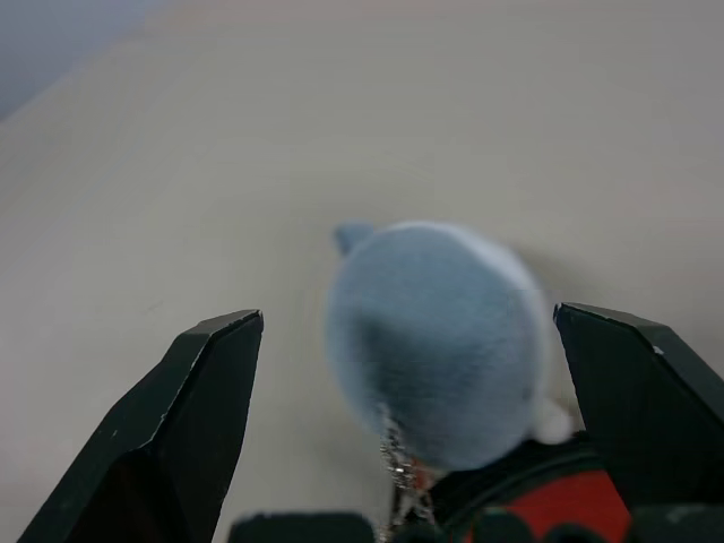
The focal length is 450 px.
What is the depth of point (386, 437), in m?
0.128
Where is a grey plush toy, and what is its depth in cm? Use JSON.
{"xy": [438, 316], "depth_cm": 12.3}
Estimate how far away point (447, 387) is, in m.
0.122
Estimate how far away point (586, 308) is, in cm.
9.6
